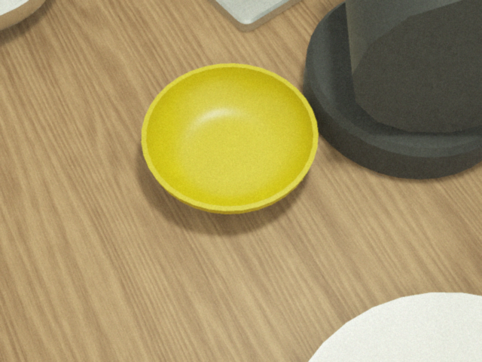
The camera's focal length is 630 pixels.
(1) Checking: how far is the bowl at (230,138) from my camera right now? Use a full sentence.
Solution: The picture puts the bowl at (230,138) at a depth of 42.0 cm.
(2) In this picture, how far from the camera is point (469,145)? Tell me briefly.
Solution: The picture puts point (469,145) at a depth of 38.2 cm.
(3) what depth is point (236,197) at
Use a full sentence.
Solution: Relative to the camera, point (236,197) sits at a depth of 39.5 cm.
(4) Determine the distance from point (469,145) to the bowl at (230,138). Use a full sentence.
Solution: A string stretched from point (469,145) to the bowl at (230,138) would measure 15.1 cm.
(5) I'm wondering how far point (144,155) is from point (443,152). Use a full sentence.
Solution: The direct distance between point (443,152) and point (144,155) works out to 18.1 cm.
(6) Give the depth of point (144,155) relative to the camera. Tell me briefly.
Solution: The camera sees point (144,155) at a depth of 38.3 cm.
(7) How far does the camera sit from point (443,152)? Use a full sentence.
Solution: Seen from the camera, point (443,152) lies at a depth of 38.0 cm.
